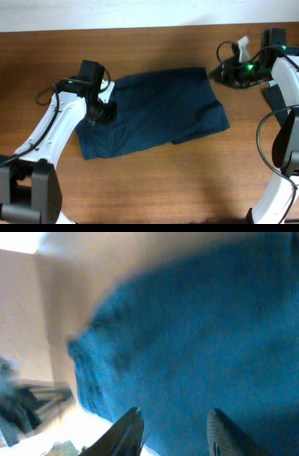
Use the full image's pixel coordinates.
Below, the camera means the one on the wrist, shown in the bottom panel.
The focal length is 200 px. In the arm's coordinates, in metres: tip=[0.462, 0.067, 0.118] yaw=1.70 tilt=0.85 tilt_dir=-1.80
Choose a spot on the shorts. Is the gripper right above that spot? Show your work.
Shorts: at (213, 338)
Where the gripper would land: (278, 367)
Gap right in the picture: about -0.072 m
Gap up in the picture: about 0.018 m
Picture right, in the arm's axes = (cos(yaw), sin(yaw)) = (cos(1.70), sin(1.70)) = (-0.129, 0.992)
Picture up, in the arm's axes = (-sin(yaw), cos(yaw)) = (-0.992, -0.129)
Move = gap right * picture right + gap up * picture up = -0.072 * (-0.129, 0.992) + 0.018 * (-0.992, -0.129) = (-0.009, -0.074) m
Goal = tip + move = (0.462, 0.067) + (-0.009, -0.074) = (0.453, -0.007) m
Length of the move = sqrt((-0.009)^2 + (-0.074)^2) = 0.075 m
Lined up (within 0.02 m)? 0.075 >= 0.02, so no
